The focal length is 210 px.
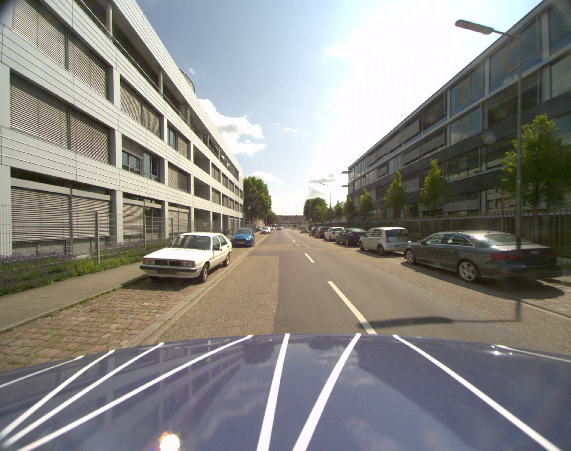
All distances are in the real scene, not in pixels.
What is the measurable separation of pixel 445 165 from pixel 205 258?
1030 inches

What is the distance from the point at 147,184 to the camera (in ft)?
46.0

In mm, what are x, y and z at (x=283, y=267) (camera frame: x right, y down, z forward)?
(-88, 1707, 8531)

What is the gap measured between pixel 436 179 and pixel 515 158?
504cm

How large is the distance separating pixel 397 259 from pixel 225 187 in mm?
29062

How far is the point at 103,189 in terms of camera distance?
10.5m

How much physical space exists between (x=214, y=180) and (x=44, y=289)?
2477 cm

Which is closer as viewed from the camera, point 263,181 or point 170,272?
point 170,272

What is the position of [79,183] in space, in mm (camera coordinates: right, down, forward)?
(-8980, -1816, 9270)

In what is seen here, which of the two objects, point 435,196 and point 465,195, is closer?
point 435,196

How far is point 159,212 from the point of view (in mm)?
15943

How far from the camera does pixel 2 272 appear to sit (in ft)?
14.8

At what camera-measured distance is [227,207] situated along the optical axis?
1427 inches

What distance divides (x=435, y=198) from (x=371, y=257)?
7.92 meters

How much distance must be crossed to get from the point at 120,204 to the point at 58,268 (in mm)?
7175

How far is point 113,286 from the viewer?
5.63 metres

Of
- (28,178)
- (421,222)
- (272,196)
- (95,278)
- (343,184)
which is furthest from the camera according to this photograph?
(272,196)

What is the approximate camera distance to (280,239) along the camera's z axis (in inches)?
1016

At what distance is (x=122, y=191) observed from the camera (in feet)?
38.6

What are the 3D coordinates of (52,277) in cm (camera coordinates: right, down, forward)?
(-595, 132, 540)

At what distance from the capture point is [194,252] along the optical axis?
261 inches

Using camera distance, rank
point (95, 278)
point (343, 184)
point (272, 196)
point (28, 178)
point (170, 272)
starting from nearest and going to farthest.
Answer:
point (170, 272) → point (95, 278) → point (28, 178) → point (343, 184) → point (272, 196)

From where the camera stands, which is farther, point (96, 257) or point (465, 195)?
point (465, 195)
